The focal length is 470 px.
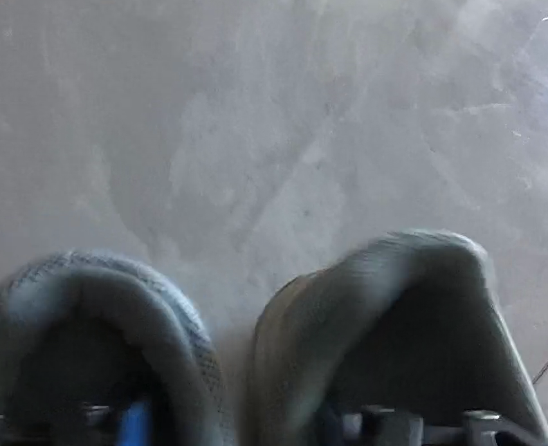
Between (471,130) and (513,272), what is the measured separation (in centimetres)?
9.6

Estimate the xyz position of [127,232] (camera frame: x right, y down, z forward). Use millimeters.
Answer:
(-66, 3, 210)

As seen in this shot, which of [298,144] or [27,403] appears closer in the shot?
[27,403]

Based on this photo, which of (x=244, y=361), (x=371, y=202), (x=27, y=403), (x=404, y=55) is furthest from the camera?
(x=404, y=55)

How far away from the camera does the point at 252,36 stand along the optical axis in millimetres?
288

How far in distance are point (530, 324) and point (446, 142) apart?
0.376 ft

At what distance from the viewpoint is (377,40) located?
309 millimetres

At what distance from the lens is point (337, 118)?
0.26 meters

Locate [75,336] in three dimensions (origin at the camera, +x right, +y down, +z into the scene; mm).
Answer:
(-47, 26, 105)

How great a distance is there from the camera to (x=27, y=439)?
0.07 m

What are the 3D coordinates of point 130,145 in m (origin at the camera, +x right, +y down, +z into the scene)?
(-0.071, -0.040, 0.233)

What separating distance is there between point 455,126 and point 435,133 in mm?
19

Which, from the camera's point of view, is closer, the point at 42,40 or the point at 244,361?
the point at 244,361

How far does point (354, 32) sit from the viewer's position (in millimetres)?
308

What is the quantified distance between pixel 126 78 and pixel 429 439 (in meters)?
0.24

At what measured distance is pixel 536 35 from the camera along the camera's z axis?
370mm

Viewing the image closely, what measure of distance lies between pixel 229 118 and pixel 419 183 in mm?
107

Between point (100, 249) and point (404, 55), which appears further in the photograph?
point (404, 55)

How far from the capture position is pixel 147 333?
0.10 metres

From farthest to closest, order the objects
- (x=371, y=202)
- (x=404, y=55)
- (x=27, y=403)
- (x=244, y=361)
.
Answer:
(x=404, y=55) → (x=371, y=202) → (x=244, y=361) → (x=27, y=403)

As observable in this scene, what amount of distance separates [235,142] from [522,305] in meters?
0.17

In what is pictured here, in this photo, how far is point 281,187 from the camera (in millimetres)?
235

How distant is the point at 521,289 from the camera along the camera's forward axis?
0.23m
